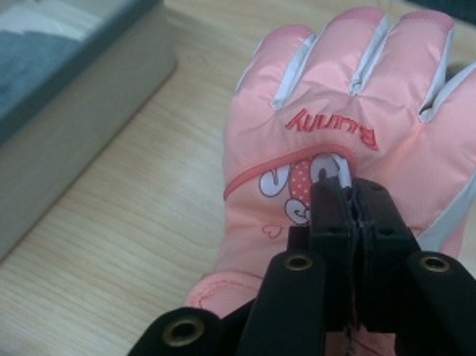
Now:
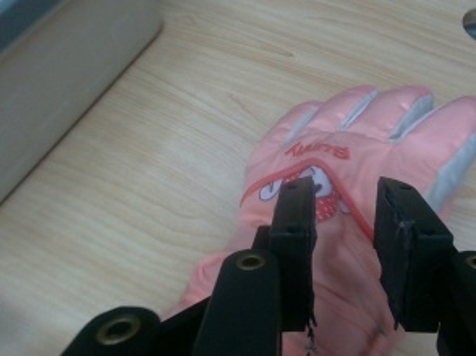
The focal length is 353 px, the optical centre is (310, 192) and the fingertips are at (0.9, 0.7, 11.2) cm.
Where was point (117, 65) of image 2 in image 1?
[138, 101]
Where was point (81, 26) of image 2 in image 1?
[114, 71]
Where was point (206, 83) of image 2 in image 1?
[218, 120]
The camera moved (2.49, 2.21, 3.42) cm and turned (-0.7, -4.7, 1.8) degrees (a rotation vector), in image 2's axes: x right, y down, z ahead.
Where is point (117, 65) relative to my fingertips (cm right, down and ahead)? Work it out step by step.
In image 1: (138, 101)
Lens distortion: small
With the camera's turn undone = (138, 101) rotated by (0.7, 4.7, -1.8) degrees = (169, 105)
Shift in x = 169 - 117 = 52 px
Pixels from centre = 169 - 310 = -141 px
Depth = (focal length * move right - pixels from centre * move ahead) / shift = (353 * 2.49 - (-141) * 3.42) / 52 = (878.97 - (-482.22)) / 52 = 1361.19 / 52 = 26.2 cm
Right of the camera: about -14.5 cm
Down from the camera: about -9.5 cm
From the fingertips = (right, down, depth) - fingertips = (-14.5, -9.5, 26.2) - (0.9, 0.7, 11.2) = (-15.4, -10.2, 15.0) cm
Between the fingers? no
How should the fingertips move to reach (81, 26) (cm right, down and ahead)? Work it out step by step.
In image 1: (114, 71)
Lens distortion: small
With the camera's turn undone = (114, 71) rotated by (0.7, 4.7, -1.8) degrees = (146, 77)
Shift in x = 146 - 81 = 65 px
Pixels from centre = 146 - 310 = -164 px
Depth = (focal length * move right - pixels from centre * move ahead) / shift = (353 * 2.49 - (-164) * 3.42) / 65 = (878.97 - (-560.88)) / 65 = 1439.85 / 65 = 22.2 cm
Right of the camera = (x - centre x) * depth / focal length = (81 - 310) * 22.2 / 353 = -14.4 cm
Down from the camera = (y - centre y) * depth / focal length = (26 - 192) * 22.2 / 353 = -10.4 cm
From the fingertips = (right, down, depth) - fingertips = (-14.4, -10.4, 22.2) - (0.9, 0.7, 11.2) = (-15.3, -11.1, 11.0) cm
Between the fingers? no
